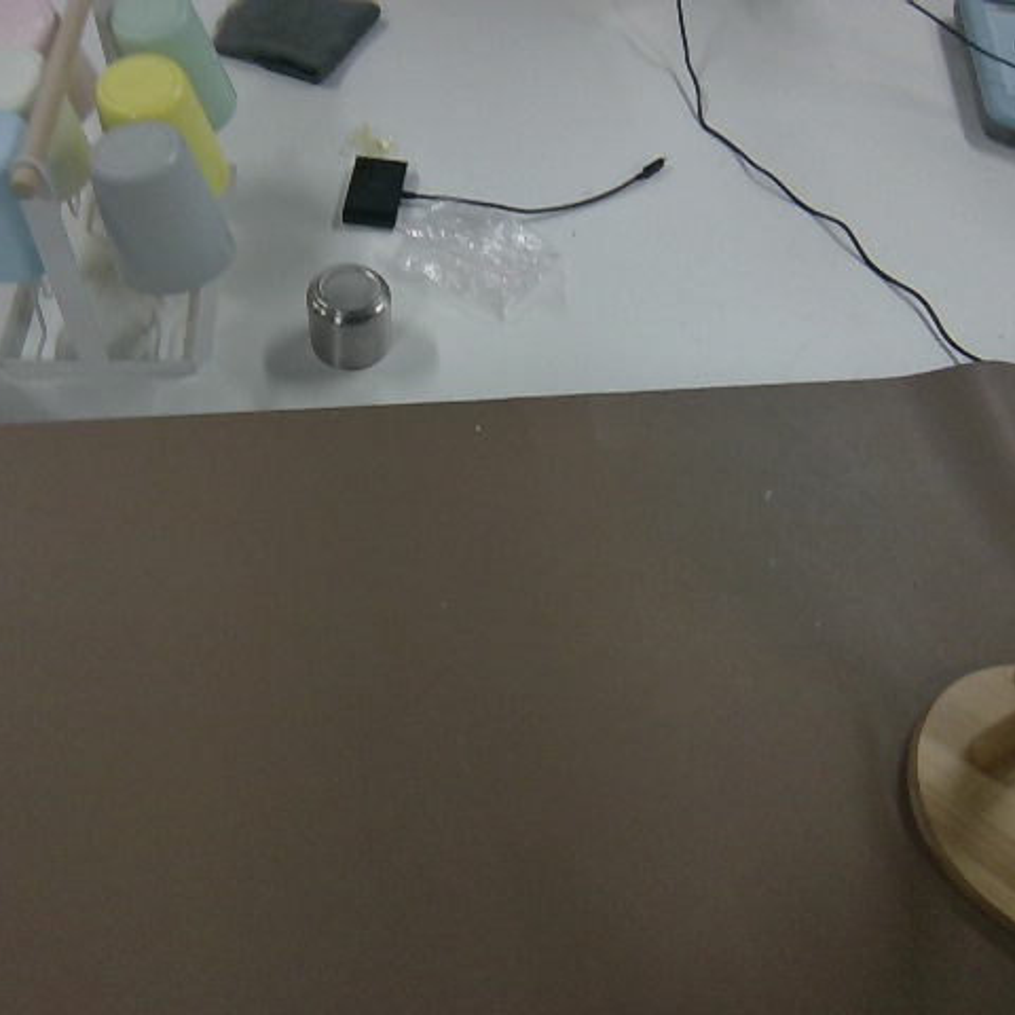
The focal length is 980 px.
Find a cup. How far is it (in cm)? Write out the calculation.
Location: (165, 223)
Opposite edges: (132, 125), (188, 291)
Span in the image = sqrt((188 - 132)^2 + (291 - 125)^2) = 175 px
Physical span ≈ 9.9 cm
Depth = focal length * physical span / span in the image = 980 * 9.9 / 175 = 55.4 cm
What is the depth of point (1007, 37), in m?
0.927
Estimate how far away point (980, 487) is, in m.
0.548
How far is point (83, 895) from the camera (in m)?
0.405
